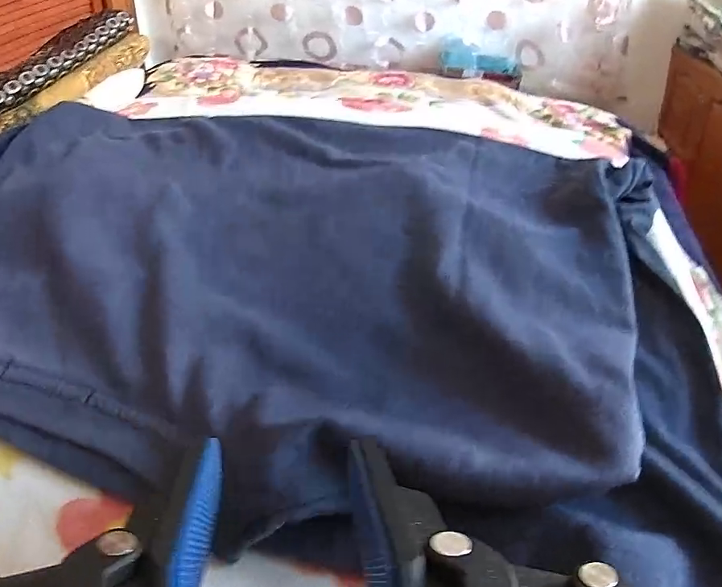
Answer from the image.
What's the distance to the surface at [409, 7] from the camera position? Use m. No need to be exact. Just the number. 1.86
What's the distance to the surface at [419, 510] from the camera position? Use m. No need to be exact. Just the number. 0.09
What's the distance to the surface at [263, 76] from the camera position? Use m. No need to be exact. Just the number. 1.41
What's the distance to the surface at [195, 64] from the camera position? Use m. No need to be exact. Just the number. 1.46
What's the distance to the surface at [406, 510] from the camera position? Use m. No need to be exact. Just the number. 0.08
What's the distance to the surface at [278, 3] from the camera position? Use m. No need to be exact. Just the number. 1.92
